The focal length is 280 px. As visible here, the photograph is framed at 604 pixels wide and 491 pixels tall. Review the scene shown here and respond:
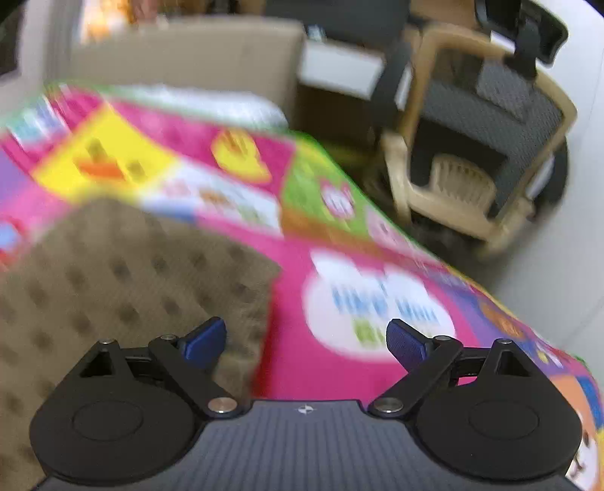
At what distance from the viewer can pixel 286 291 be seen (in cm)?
21.8

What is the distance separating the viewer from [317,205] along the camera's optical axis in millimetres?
548

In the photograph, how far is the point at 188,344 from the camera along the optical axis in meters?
0.095

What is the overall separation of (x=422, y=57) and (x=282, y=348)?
0.685 meters

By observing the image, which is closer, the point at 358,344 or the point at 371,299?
the point at 358,344

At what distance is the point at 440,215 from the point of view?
69.0 cm

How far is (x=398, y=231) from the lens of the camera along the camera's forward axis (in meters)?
0.613

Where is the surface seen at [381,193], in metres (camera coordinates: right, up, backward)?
(0.213, 0.171, -0.769)

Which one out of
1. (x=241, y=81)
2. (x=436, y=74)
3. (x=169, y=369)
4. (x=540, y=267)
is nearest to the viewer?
(x=169, y=369)

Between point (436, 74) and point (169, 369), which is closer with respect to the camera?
point (169, 369)

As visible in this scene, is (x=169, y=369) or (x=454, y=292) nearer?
(x=169, y=369)

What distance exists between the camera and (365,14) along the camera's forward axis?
945 millimetres

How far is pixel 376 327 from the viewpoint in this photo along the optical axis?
20.9 centimetres

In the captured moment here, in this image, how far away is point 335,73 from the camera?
88.8 cm

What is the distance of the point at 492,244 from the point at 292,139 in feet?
2.018

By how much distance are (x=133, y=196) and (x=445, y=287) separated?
1.313ft

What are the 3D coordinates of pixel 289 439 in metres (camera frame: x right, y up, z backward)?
(-0.003, -0.034, -0.044)

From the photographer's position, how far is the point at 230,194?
0.398 m

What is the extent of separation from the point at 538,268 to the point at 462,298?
606mm

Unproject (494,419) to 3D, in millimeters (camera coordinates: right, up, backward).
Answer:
(40, -35, -42)

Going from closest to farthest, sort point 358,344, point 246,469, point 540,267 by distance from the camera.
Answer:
point 246,469 → point 358,344 → point 540,267

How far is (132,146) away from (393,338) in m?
0.482

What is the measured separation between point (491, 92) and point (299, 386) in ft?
2.421
